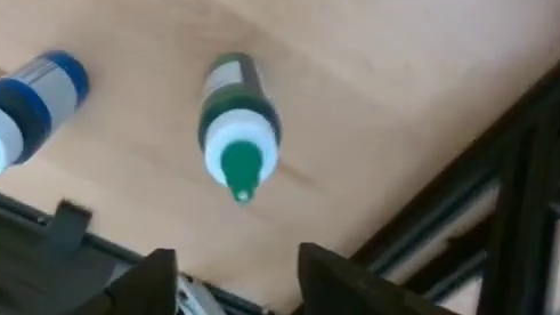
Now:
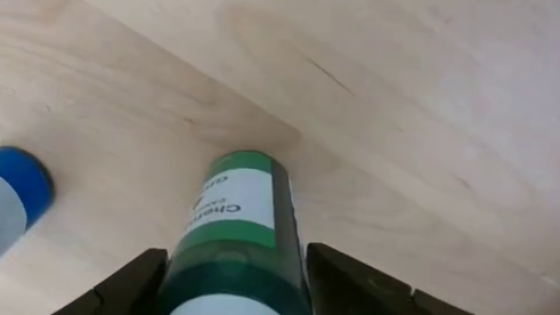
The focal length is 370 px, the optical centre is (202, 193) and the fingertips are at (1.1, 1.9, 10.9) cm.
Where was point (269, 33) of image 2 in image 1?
out of view
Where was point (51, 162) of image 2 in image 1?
[88, 62]
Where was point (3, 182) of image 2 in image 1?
[62, 70]
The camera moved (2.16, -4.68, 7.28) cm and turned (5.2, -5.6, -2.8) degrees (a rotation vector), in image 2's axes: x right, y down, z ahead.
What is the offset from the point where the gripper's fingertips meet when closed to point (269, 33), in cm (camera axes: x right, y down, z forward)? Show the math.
In image 1: out of view, so can't triangulate
Estimated depth ≈ 12.2 cm
Right of the camera = (x - centre x) * depth / focal length = (269 - 202) * 12.2 / 370 = 2.2 cm
Down from the camera = (y - centre y) * depth / focal length = (33 - 193) * 12.2 / 370 = -5.3 cm
From the fingertips = (right, down, depth) - fingertips = (2.2, -5.3, 12.2) - (1.1, 1.9, 10.9) = (1.1, -7.2, 1.3) cm
Would closing now pinch that exact spot? no
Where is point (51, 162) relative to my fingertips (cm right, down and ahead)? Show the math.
In image 1: (88, 62)
Lens distortion: small
With the camera's turn undone = (88, 62) rotated by (-5.2, 5.6, 2.8) degrees = (134, 97)
Parallax in x = 134 - 51 = 83 px
Pixels from centre = 134 - 202 = -68 px
Depth = (focal length * move right - pixels from centre * move ahead) / parallax = (370 * 2.16 - (-68) * 7.28) / 83 = (799.2 - (-495.04)) / 83 = 1294.24 / 83 = 15.6 cm
Right of the camera = (x - centre x) * depth / focal length = (51 - 202) * 15.6 / 370 = -6.4 cm
Down from the camera = (y - centre y) * depth / focal length = (162 - 193) * 15.6 / 370 = -1.3 cm
From the fingertips = (right, down, depth) - fingertips = (-6.4, -1.3, 15.6) - (1.1, 1.9, 10.9) = (-7.5, -3.2, 4.7) cm
Would closing now pinch that exact spot? no
